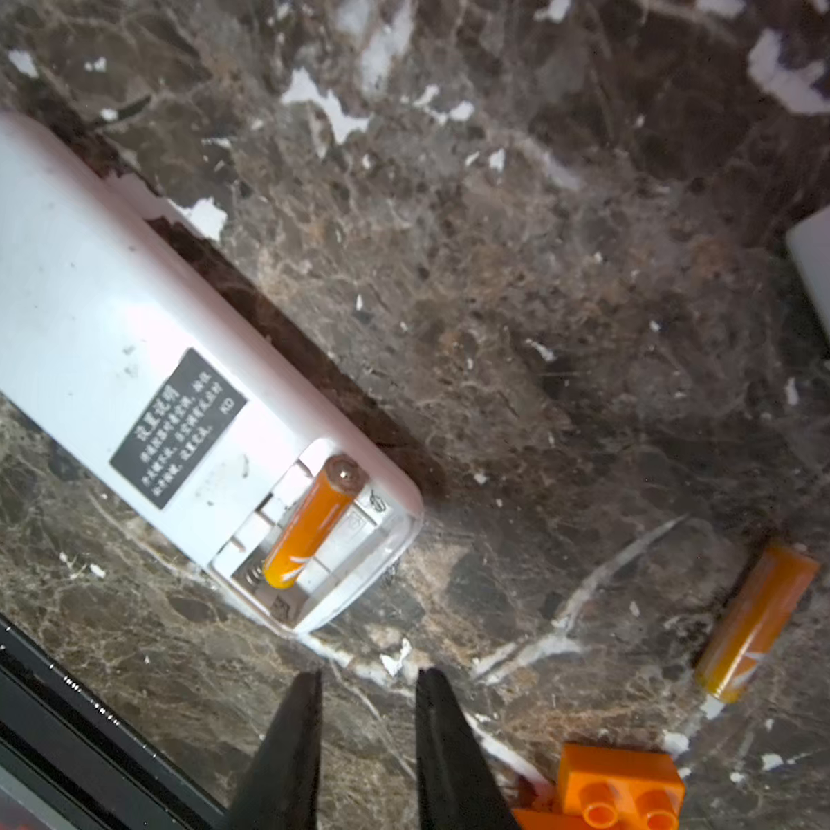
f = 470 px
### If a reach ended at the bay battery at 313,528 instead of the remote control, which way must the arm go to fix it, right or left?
Left.

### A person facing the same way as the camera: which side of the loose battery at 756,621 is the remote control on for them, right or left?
Left.

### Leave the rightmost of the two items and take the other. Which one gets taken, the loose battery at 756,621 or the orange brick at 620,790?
The orange brick.

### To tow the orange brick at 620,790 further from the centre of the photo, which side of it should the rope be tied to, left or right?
Right.

